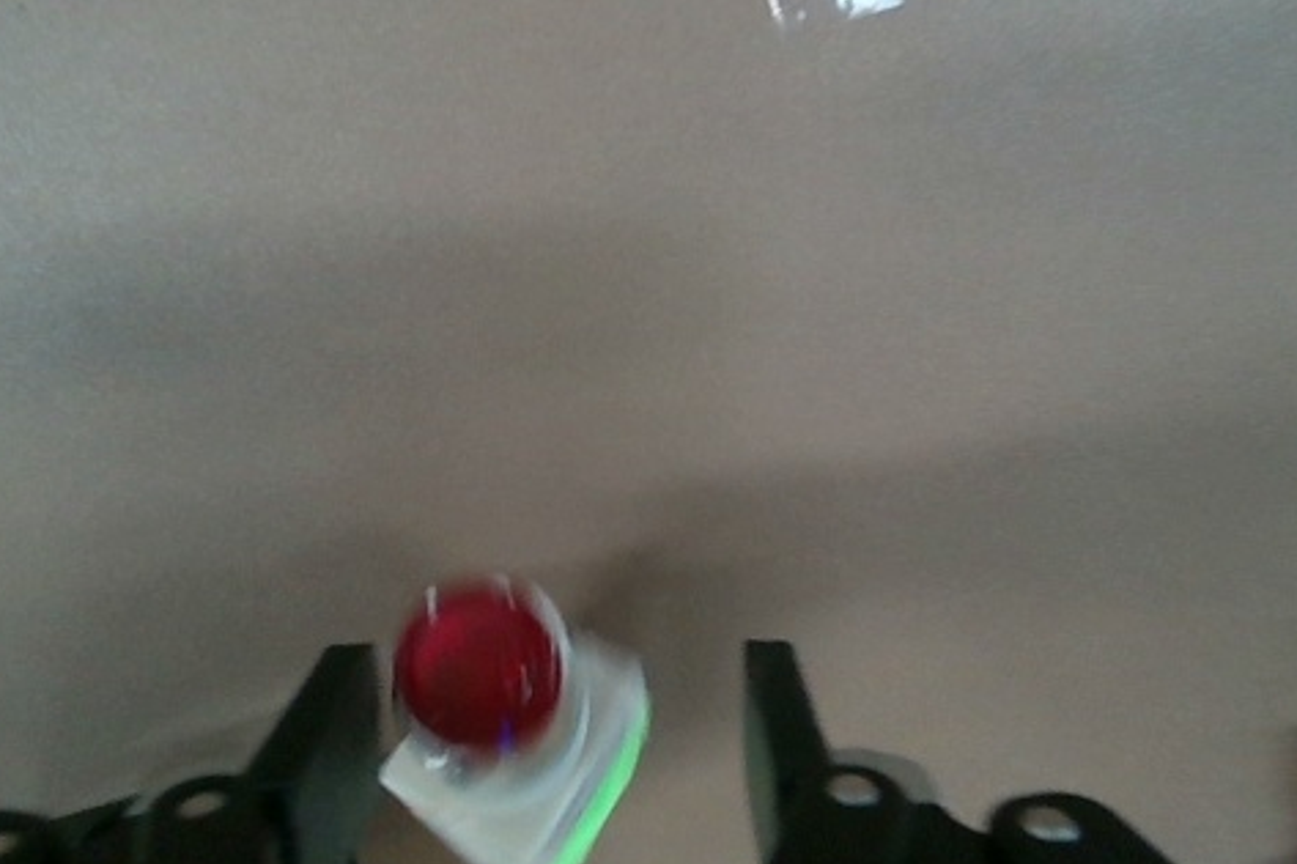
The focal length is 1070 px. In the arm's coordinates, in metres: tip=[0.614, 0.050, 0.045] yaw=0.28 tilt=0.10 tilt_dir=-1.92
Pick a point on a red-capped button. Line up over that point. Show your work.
Red-capped button: at (481, 673)
Where the gripper would land: (566, 672)
Error right in the picture ≈ -0.013 m
Error up in the picture ≈ 0.003 m
Picture right, in the arm's axes = (cos(yaw), sin(yaw)) = (cos(0.28), sin(0.28)) = (0.961, 0.276)
Picture up, in the arm's axes = (-sin(yaw), cos(yaw)) = (-0.276, 0.961)
Move = error right × picture right + error up × picture up = -0.013 × (0.961, 0.276) + 0.003 × (-0.276, 0.961) = (-0.013, -0.001) m
Goal = tip + move = (0.614, 0.050) + (-0.013, -0.001) = (0.601, 0.049) m
Length of the move = √((-0.013)² + (-0.001)²) = 0.013 m
Already lined up (within 0.02 m)? 0.013 < 0.02, so yes
